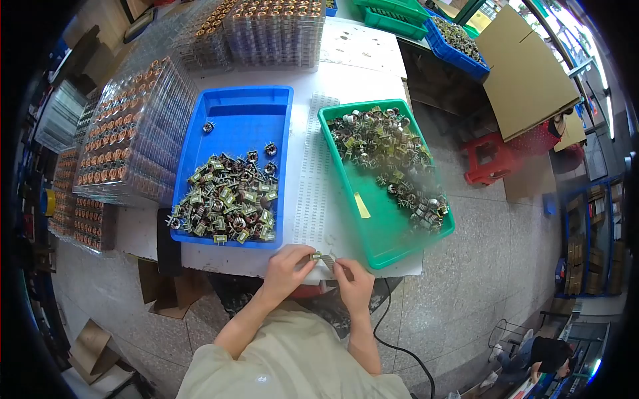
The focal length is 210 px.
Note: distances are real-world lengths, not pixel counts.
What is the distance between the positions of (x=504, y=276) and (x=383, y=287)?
181.8 cm

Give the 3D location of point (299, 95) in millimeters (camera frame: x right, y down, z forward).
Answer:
(-76, -309, 515)

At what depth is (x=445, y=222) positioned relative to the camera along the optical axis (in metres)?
0.442

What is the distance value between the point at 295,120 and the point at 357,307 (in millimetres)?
457

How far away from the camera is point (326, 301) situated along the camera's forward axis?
595mm

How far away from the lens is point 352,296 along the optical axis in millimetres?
373

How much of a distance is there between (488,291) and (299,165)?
77.60 inches

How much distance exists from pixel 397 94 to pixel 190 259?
734mm

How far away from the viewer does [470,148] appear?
150.7 centimetres

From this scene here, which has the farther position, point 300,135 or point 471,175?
point 471,175

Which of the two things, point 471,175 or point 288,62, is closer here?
point 288,62

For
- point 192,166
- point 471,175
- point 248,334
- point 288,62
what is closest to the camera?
point 248,334

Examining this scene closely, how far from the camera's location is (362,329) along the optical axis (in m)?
0.373

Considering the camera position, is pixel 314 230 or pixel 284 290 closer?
pixel 284 290

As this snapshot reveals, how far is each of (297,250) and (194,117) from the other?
38.8 cm

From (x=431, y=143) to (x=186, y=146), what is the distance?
1706mm

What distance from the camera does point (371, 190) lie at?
478mm

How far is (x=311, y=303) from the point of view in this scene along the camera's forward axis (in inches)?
22.62

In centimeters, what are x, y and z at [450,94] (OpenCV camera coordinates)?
(94.3, -84.1, 117.8)

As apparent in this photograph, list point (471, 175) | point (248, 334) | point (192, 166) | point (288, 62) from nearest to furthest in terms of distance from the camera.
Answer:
point (248, 334) < point (192, 166) < point (288, 62) < point (471, 175)

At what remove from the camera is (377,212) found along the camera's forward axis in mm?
469

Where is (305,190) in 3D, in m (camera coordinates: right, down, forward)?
(-0.046, -0.033, 0.455)

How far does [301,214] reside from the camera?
0.445 meters
